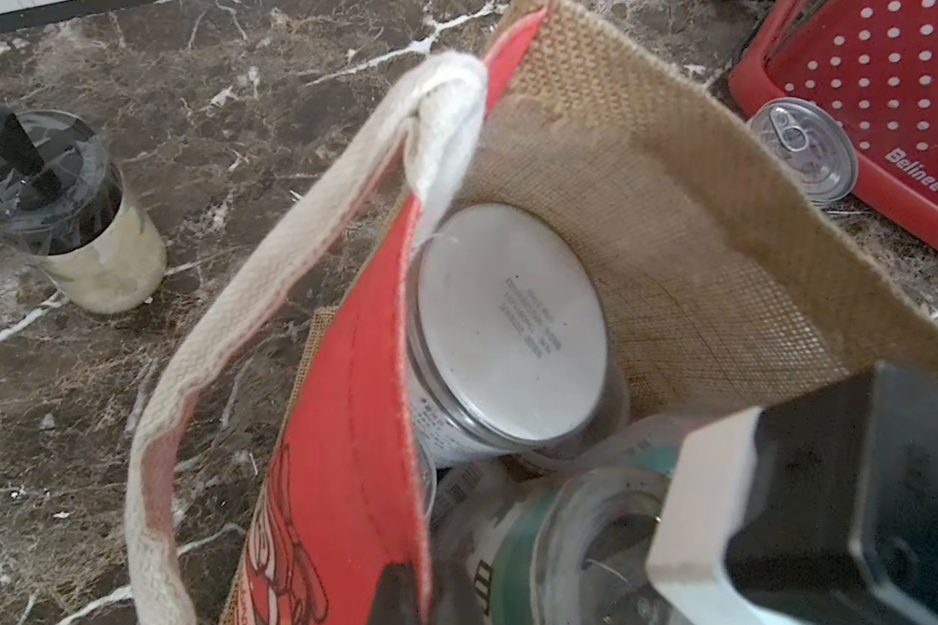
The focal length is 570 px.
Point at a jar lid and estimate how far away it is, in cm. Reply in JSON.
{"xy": [801, 135], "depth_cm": 38.6}
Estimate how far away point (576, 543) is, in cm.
17.2
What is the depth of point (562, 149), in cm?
19.5
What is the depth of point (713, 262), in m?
0.205
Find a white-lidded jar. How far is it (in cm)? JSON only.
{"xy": [506, 320], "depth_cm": 19.9}
